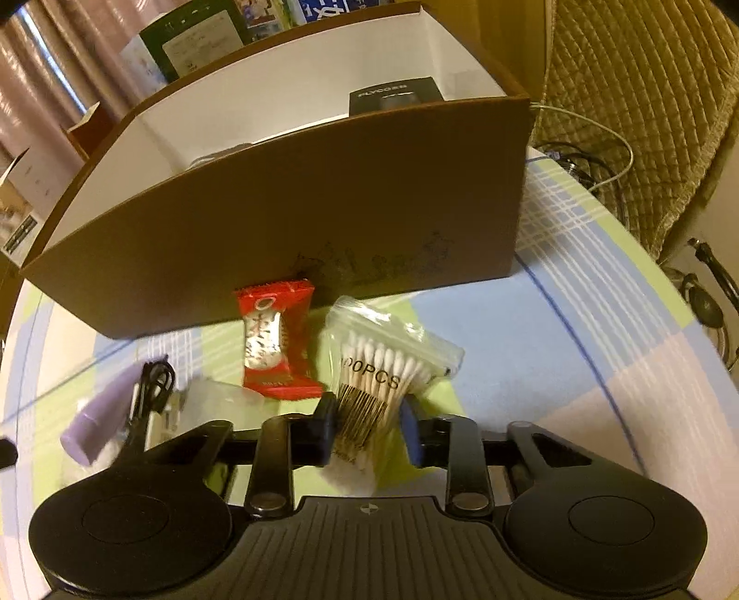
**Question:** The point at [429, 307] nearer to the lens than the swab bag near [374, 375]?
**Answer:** no

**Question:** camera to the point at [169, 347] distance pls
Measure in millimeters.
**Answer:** The depth is 239 mm.

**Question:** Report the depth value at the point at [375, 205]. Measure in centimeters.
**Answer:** About 14.4 cm from the camera.

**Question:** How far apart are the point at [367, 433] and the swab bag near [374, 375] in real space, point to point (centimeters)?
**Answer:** Looks like 2.4 cm.

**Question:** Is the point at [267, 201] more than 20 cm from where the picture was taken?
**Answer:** no

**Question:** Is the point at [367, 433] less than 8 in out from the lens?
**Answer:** yes

